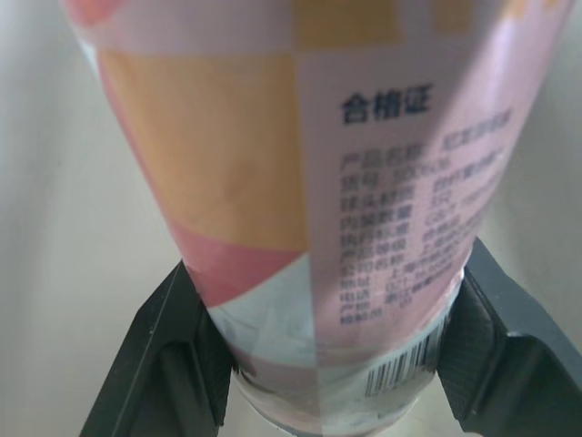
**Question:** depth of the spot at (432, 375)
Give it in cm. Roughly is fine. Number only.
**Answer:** 7

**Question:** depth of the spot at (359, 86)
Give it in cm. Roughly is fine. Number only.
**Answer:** 4

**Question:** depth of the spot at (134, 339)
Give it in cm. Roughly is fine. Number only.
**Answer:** 6

